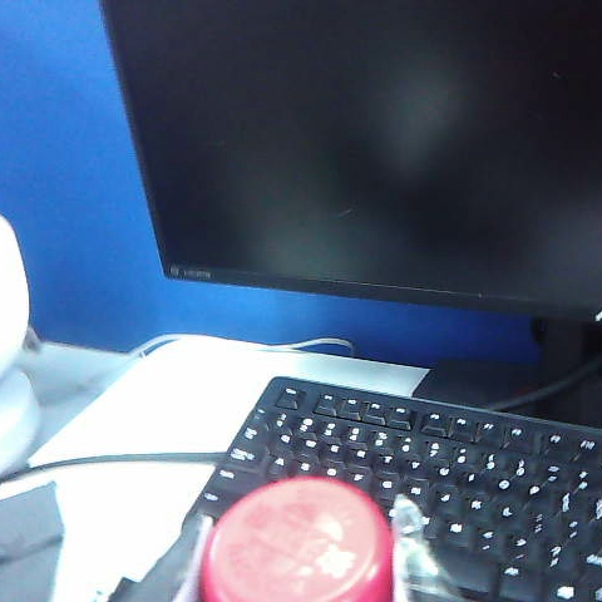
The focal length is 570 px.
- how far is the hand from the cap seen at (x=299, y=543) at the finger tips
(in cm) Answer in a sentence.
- Distance is 0.6 centimeters.
